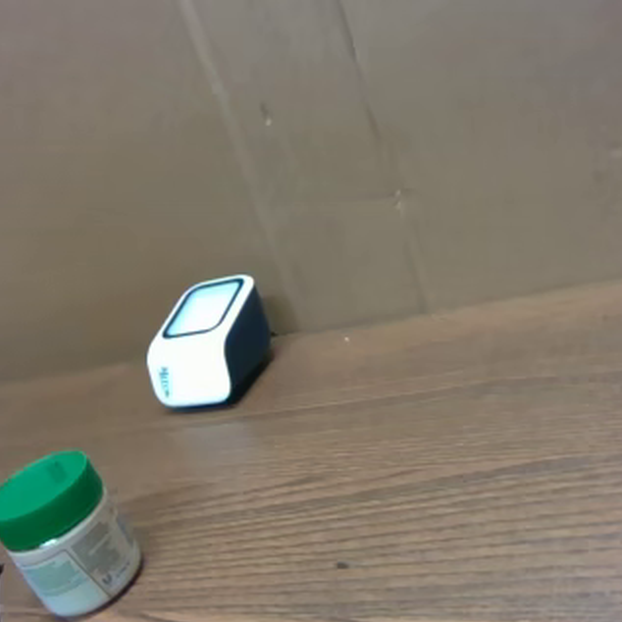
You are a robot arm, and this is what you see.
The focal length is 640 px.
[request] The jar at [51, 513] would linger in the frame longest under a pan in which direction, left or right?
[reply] left
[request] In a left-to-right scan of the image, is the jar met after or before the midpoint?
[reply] before
